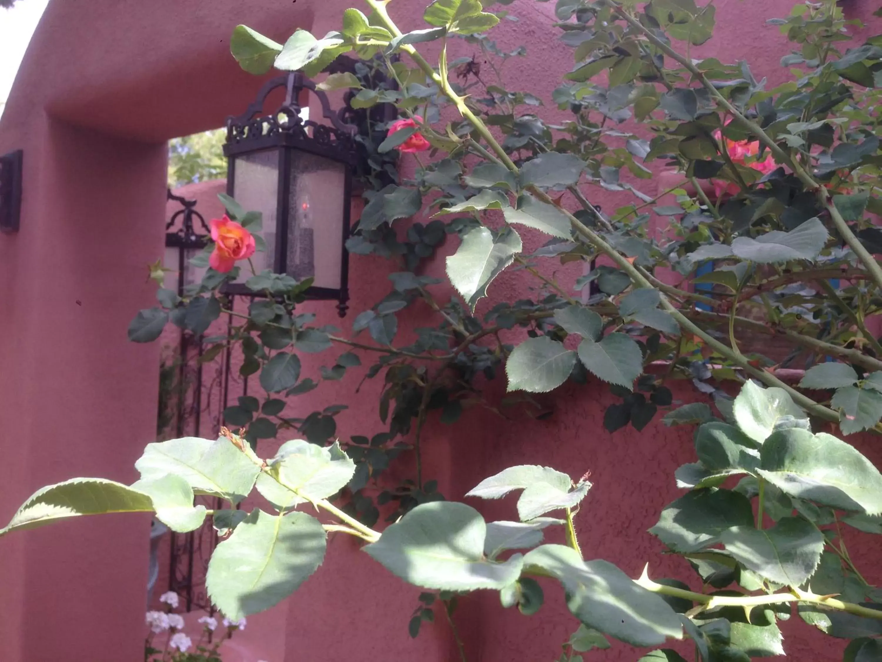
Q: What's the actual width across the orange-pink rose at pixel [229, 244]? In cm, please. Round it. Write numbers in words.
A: six centimetres
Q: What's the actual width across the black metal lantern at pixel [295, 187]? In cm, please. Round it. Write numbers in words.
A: twenty-one centimetres
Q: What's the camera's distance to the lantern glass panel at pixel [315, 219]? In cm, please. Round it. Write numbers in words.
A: one hundred ninety-three centimetres
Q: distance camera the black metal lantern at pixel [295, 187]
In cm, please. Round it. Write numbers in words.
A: one hundred eighty-eight centimetres
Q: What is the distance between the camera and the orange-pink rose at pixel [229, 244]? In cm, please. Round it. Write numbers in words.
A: one hundred seventy-eight centimetres
